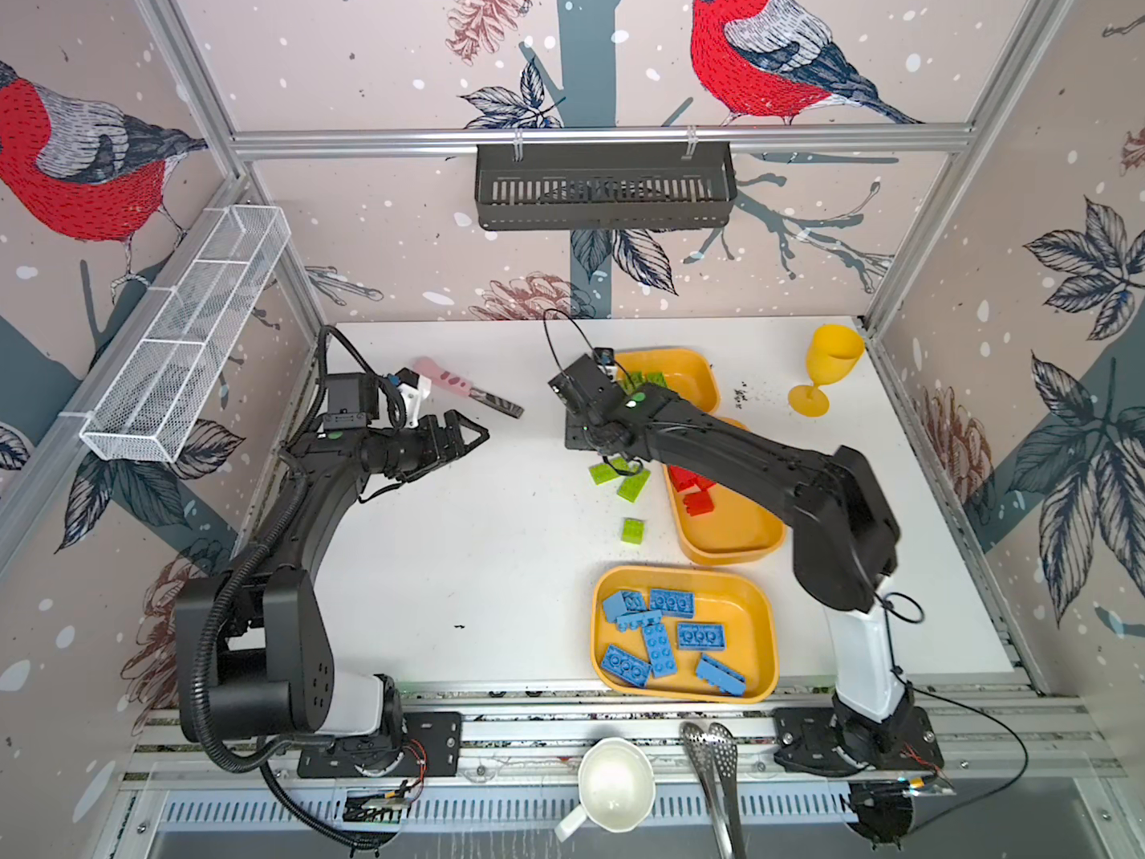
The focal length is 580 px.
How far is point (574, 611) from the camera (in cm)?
86.4
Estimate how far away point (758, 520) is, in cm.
95.0
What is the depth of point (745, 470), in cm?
56.7
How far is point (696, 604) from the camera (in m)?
0.865
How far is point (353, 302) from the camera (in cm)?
125.1
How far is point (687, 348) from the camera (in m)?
1.217
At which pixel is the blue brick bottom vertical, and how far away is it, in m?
(633, 620), 0.823 m
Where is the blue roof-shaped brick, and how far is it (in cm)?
(617, 604), 83.1 cm
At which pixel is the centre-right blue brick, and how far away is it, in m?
(694, 636), 0.813 m
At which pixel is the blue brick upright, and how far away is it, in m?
(661, 659), 0.799 m
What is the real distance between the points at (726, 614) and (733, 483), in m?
0.352
